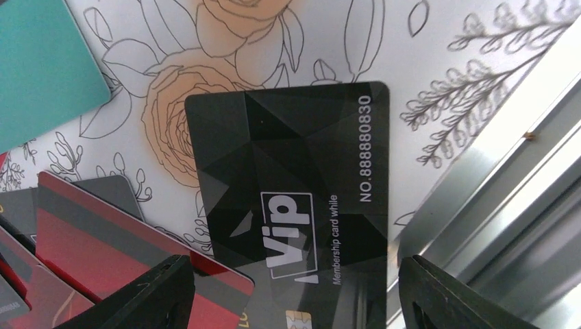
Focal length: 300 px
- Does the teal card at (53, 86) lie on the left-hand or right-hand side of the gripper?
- Easy: left.
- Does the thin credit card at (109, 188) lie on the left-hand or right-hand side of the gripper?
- Easy: left.
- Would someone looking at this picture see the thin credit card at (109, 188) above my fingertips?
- Yes.
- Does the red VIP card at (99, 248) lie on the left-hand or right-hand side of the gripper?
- Easy: left.
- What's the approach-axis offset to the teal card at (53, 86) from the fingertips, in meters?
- About 0.019 m along the axis.
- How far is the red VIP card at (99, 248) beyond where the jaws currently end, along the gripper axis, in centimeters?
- 1.3 cm or so.
